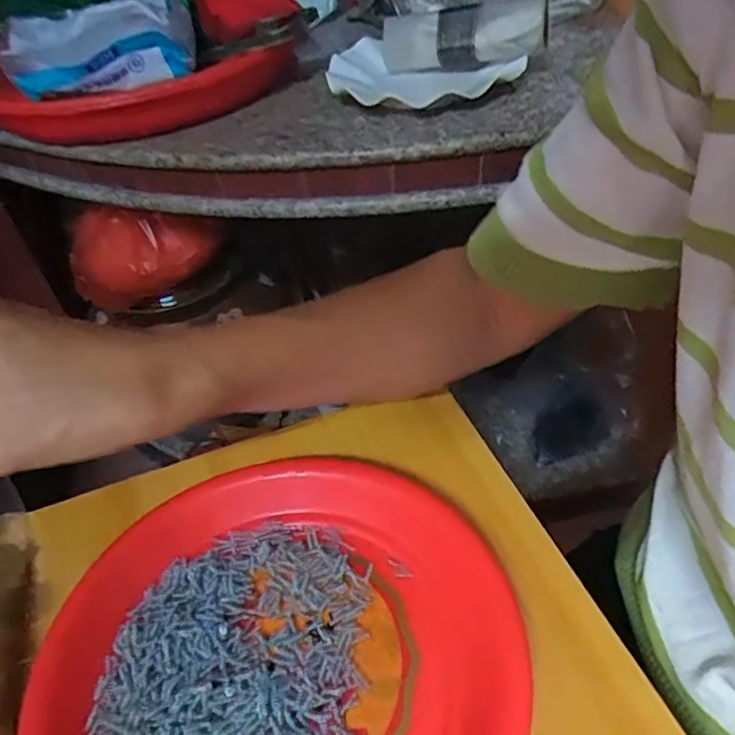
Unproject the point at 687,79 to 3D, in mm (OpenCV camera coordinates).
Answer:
(120, -108, 242)

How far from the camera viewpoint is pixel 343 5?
819 mm

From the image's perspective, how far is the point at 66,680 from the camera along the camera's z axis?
0.998ft

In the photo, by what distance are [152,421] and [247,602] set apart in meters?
0.152

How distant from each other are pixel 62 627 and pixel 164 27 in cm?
47.7

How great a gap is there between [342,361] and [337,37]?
2.138ft

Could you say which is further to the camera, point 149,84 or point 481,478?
point 149,84

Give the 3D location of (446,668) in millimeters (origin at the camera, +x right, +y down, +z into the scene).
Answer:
(39, 148, 302)

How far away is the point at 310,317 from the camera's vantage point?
0.950 ft

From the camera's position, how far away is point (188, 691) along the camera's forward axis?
0.966 ft

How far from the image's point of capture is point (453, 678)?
298 millimetres

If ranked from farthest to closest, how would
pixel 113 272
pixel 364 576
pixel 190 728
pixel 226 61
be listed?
pixel 113 272, pixel 226 61, pixel 364 576, pixel 190 728

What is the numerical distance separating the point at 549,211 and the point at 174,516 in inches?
10.41

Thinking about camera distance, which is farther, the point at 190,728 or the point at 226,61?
the point at 226,61

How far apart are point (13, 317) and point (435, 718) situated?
0.246m

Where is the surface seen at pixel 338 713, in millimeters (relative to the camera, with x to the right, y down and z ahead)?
(-13, 161, 286)

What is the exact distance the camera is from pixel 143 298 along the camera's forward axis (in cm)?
82.2

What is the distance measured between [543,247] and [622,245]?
36 millimetres

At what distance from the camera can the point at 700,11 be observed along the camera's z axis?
0.228 m

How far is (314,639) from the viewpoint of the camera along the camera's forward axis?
313 mm

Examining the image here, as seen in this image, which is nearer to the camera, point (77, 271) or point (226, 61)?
point (226, 61)

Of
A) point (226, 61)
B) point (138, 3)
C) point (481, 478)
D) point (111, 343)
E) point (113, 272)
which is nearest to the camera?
point (111, 343)

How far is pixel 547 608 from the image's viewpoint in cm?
37.1
